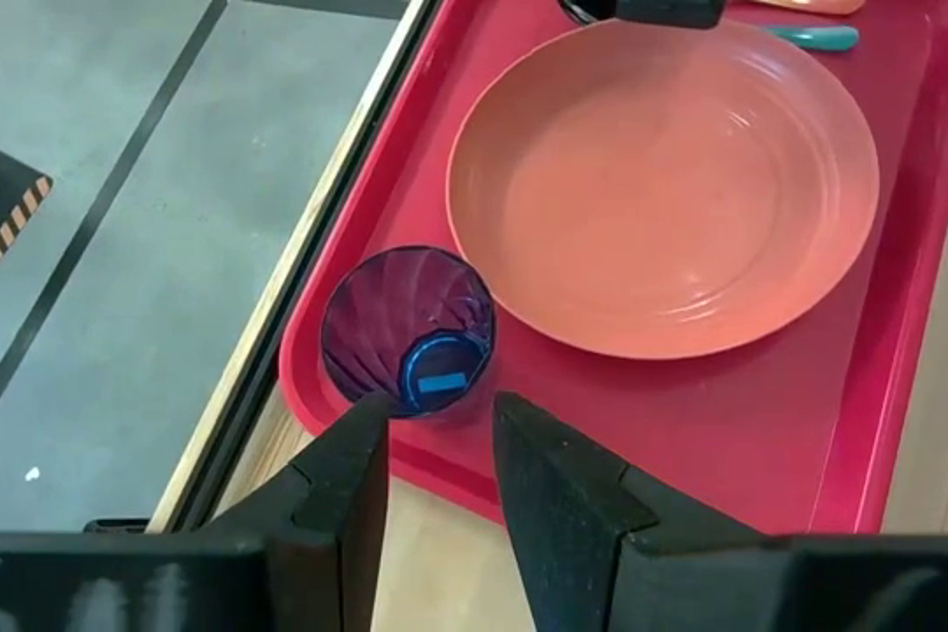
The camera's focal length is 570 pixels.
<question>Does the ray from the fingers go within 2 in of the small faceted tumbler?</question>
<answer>Nope</answer>
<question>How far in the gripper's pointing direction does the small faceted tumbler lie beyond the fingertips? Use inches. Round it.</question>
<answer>10 in ahead.</answer>
